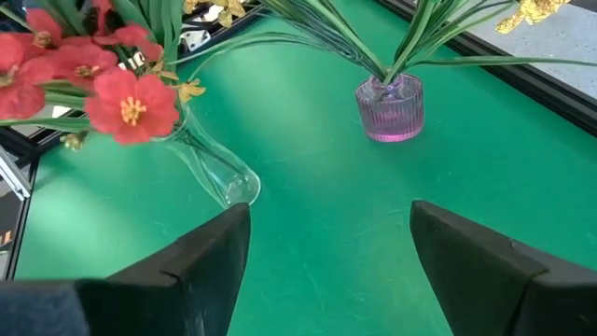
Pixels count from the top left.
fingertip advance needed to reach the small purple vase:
220 mm
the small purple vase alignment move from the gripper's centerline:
84 mm right, 6 mm up
